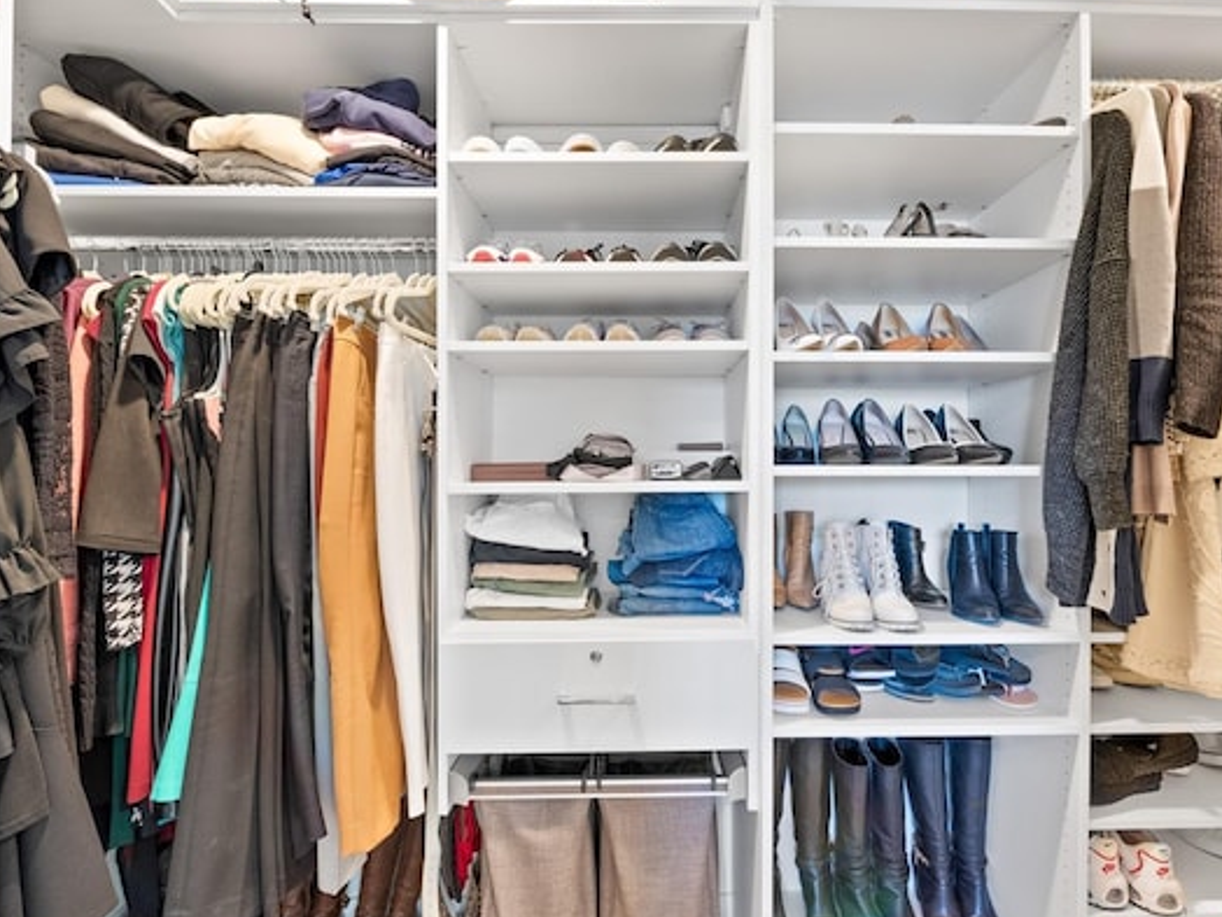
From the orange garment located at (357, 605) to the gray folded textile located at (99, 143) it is 103 centimetres.
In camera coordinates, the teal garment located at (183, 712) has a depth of 124 centimetres.
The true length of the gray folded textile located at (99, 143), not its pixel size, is 33 centimetres.
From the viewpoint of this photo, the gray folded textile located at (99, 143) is 147 centimetres away.
